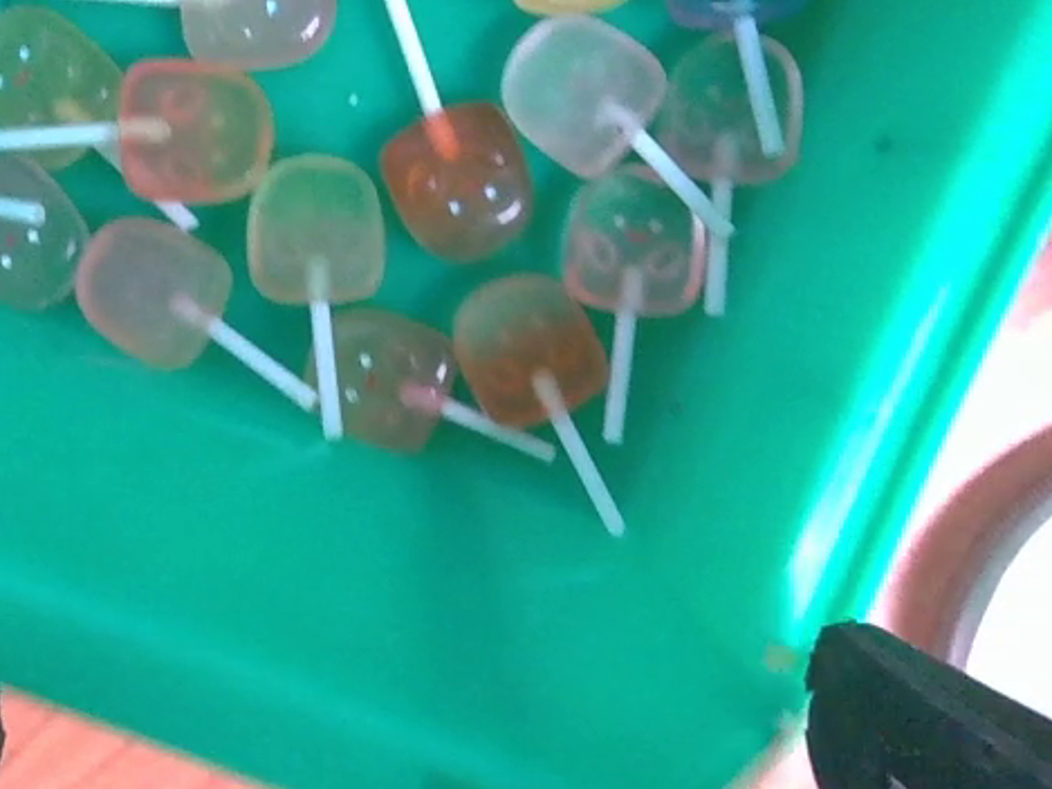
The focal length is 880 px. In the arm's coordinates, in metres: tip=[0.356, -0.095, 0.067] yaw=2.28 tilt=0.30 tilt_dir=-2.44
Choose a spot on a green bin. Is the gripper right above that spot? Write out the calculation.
Green bin: at (501, 722)
Spot straight below the gripper: (406, 679)
Gap right in the picture ≈ 0.008 m
Gap up in the picture ≈ 0.003 m
Picture right, in the arm's axes = (cos(yaw), sin(yaw)) = (cos(2.28), sin(2.28)) = (-0.651, 0.759)
Picture up, in the arm's axes = (-sin(yaw), cos(yaw)) = (-0.759, -0.651)
Move = gap right × picture right + gap up × picture up = 0.008 × (-0.651, 0.759) + 0.003 × (-0.759, -0.651) = (-0.007, 0.004) m
Goal = tip + move = (0.356, -0.095) + (-0.007, 0.004) = (0.349, -0.091) m
Distance to move = √((-0.007)² + 0.004²) = 0.008 m
Lined up (within 0.02 m)? 0.008 < 0.02, so yes
